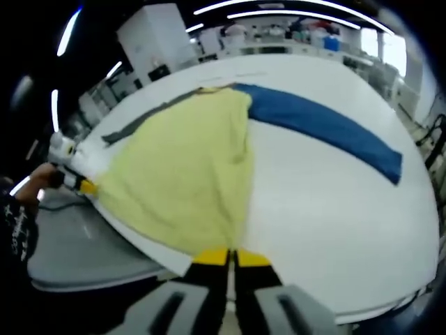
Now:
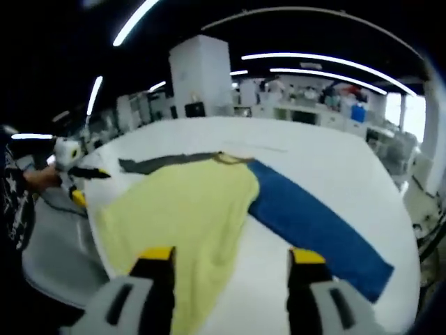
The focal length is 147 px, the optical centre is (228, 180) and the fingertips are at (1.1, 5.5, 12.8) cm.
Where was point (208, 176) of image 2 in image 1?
[195, 107]
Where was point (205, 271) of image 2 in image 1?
[227, 174]
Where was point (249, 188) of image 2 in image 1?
[242, 101]
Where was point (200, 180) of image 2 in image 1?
[189, 112]
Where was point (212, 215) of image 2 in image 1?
[214, 130]
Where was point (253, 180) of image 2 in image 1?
[242, 95]
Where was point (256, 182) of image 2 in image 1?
[247, 95]
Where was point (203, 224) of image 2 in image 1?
[207, 139]
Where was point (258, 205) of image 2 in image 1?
[255, 110]
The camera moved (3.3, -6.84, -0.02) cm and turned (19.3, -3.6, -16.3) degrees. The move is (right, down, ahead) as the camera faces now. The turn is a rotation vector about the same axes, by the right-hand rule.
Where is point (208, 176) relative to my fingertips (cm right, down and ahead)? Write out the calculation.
In image 1: (195, 107)
Lens distortion: too large to triangulate
Depth ≈ 37.5 cm
Right of the camera ≈ -5.3 cm
Down from the camera ≈ -1.1 cm
From the fingertips = (right, down, depth) − fingertips = (-5.3, -1.1, 37.5) − (1.1, 5.5, 12.8) = (-6.4, -6.6, 24.7) cm
Would closing now pinch that exact spot? no
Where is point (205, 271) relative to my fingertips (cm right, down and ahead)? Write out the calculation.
In image 1: (227, 174)
Lens distortion: too large to triangulate
Depth ≈ 16.8 cm
Right of the camera ≈ -3.0 cm
Down from the camera ≈ 12.1 cm
From the fingertips = (right, down, depth) − fingertips = (-3.0, 12.1, 16.8) − (1.1, 5.5, 12.8) = (-4.1, 6.6, 4.0) cm
Would closing now pinch that exact spot? no
